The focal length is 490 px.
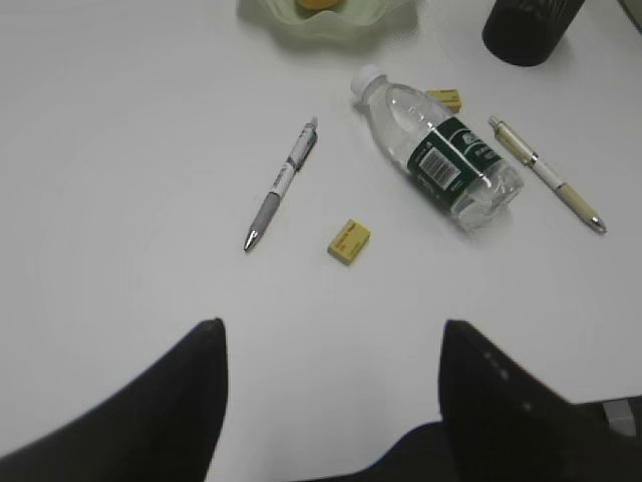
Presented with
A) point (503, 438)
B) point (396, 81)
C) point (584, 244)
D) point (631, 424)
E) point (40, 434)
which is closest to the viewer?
point (503, 438)

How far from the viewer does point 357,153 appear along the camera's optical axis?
452 millimetres

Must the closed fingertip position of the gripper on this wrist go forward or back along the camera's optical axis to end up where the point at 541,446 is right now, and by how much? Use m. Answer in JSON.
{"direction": "back", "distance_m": 0.051}

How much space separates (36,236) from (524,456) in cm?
39.6

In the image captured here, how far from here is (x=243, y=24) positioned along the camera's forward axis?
0.519 m

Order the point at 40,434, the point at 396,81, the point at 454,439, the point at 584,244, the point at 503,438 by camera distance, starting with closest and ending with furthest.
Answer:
the point at 503,438, the point at 454,439, the point at 40,434, the point at 584,244, the point at 396,81

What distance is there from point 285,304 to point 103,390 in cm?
13.5

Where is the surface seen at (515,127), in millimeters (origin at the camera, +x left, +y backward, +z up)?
(-190, -486, 93)

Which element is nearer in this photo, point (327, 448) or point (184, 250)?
point (327, 448)

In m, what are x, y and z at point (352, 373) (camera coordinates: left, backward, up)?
(-0.023, -0.355, -0.108)

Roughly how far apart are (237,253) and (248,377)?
3.78 inches

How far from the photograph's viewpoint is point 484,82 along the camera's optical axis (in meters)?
0.511

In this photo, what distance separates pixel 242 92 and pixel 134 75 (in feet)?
0.334

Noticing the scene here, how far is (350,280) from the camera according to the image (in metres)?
0.390

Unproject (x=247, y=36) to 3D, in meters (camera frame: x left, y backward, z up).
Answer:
(0.076, -0.512, 0.191)

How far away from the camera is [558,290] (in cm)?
40.4

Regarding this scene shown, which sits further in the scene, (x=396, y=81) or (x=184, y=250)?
(x=396, y=81)

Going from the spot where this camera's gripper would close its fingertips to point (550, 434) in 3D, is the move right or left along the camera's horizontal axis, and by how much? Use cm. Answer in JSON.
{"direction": "right", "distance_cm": 3.1}

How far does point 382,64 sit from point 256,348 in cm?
31.6

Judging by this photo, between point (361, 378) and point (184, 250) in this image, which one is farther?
point (184, 250)

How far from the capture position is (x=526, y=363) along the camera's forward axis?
372 mm

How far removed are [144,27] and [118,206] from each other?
21.1cm

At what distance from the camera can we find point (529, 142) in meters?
0.478

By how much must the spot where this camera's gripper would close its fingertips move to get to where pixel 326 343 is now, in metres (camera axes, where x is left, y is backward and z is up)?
(-0.002, -0.243, -0.058)

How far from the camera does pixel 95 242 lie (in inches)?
15.14

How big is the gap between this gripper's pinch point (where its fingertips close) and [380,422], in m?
0.248

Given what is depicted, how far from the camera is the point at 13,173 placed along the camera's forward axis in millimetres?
407
